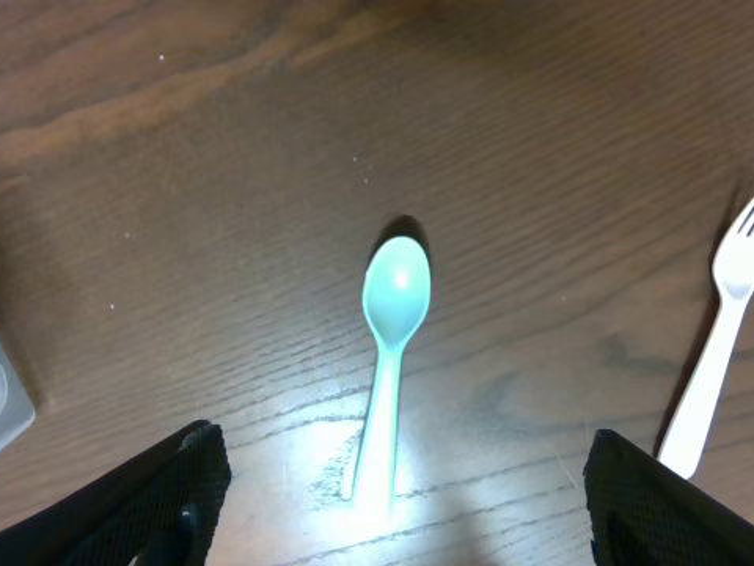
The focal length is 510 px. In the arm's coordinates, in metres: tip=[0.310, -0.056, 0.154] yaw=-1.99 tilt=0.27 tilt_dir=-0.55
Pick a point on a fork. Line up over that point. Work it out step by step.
Fork: pixel (743, 250)
Going straight down, the gripper lands at: (389, 301)
Gap right in the image ~ 0.175 m
Gap up in the image ~ 0.025 m
Image right, in the arm's axes = (cos(yaw), sin(yaw)) = (cos(-1.99), sin(-1.99)) = (-0.407, -0.913)
Image up, in the arm's axes = (-sin(yaw), cos(yaw)) = (0.913, -0.407)
Move = gap right * image right + gap up * image up = 0.175 * (-0.407, -0.913) + 0.025 * (0.913, -0.407) = (-0.048, -0.170) m
Goal = tip + move = (0.310, -0.056) + (-0.048, -0.170) = (0.262, -0.226) m
Length of the move = sqrt((-0.048)**2 + (-0.170)**2) = 0.177 m
Lined up already (within 0.02 m)? 0.177 >= 0.02, so no
